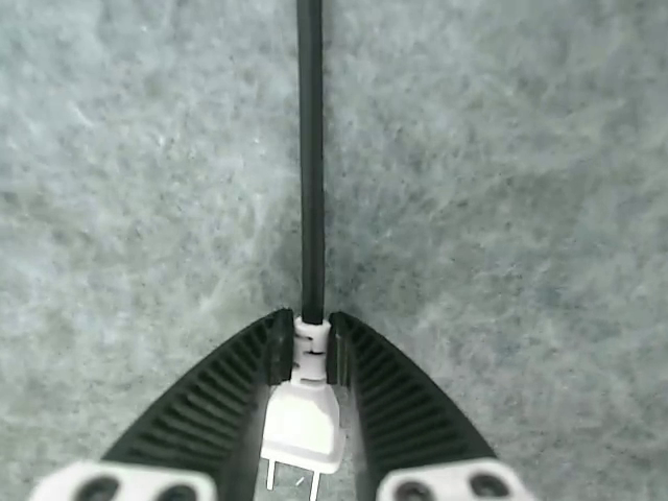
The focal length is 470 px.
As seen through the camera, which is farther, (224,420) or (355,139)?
(355,139)

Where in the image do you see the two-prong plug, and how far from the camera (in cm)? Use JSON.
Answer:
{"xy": [303, 423], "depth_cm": 12.6}

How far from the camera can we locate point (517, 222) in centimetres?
11.8

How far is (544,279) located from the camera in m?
0.12

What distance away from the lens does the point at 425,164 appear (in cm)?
11.5

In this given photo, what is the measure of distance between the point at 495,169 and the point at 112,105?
0.09 meters

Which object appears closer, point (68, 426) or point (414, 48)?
point (414, 48)

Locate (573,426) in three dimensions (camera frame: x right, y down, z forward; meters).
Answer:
(0.065, 0.050, 0.134)

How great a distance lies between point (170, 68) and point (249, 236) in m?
0.04

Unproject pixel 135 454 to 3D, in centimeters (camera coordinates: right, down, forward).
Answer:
(-3.5, 3.4, 7.8)

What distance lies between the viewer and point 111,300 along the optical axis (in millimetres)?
126

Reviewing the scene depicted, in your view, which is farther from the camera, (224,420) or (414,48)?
(414,48)

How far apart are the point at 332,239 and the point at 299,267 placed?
1.2 cm

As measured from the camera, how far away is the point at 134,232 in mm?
120

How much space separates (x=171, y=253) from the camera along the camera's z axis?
0.12 meters

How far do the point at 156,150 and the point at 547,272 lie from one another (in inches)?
4.05

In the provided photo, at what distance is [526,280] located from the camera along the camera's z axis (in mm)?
122

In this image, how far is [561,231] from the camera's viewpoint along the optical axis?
0.389ft
